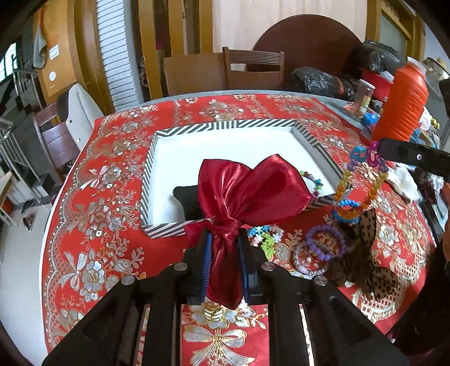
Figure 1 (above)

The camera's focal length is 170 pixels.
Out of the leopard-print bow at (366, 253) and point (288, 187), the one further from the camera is the leopard-print bow at (366, 253).
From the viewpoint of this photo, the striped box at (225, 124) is 356mm away.
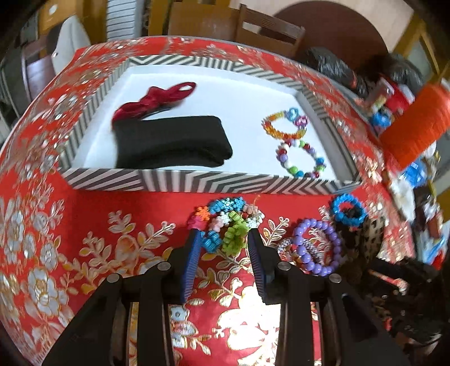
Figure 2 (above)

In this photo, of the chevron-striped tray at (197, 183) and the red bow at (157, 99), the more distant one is the red bow.
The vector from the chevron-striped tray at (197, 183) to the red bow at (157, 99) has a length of 117mm.
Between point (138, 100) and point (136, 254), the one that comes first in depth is point (136, 254).
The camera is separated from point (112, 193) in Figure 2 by 132mm.
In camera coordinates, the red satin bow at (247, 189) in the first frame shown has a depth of 114mm.
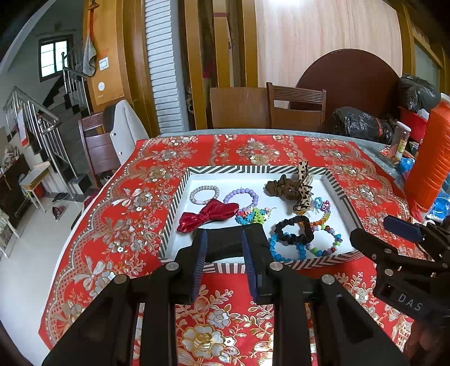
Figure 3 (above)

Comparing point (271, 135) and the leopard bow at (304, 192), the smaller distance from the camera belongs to the leopard bow at (304, 192).
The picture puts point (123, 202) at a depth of 356mm.
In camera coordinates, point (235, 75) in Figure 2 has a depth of 254mm.
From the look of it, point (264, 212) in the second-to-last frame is 161mm from the camera.
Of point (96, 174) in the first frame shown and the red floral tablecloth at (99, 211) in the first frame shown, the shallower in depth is the red floral tablecloth at (99, 211) in the first frame shown.
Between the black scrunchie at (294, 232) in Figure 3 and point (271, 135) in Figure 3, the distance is 403mm.
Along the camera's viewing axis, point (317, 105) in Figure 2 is 249mm out.
